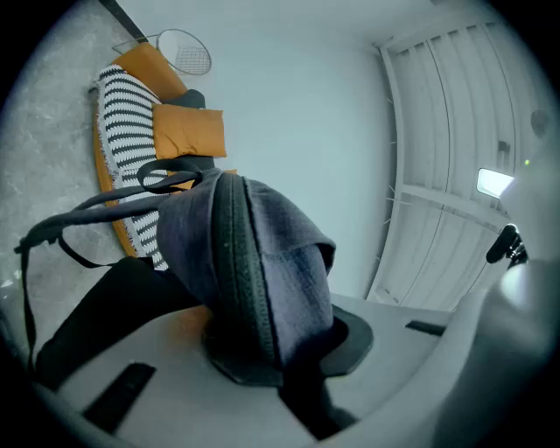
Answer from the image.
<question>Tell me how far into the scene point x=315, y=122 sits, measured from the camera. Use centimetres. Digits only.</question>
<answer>109.2</answer>
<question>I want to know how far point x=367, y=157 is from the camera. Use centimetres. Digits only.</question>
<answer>135.5</answer>
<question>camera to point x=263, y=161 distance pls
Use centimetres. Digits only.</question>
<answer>113.6</answer>
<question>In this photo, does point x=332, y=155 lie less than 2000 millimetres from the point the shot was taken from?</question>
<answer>yes</answer>
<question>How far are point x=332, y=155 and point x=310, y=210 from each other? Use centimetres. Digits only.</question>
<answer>64.9</answer>
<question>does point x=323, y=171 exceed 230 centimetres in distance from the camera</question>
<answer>no</answer>
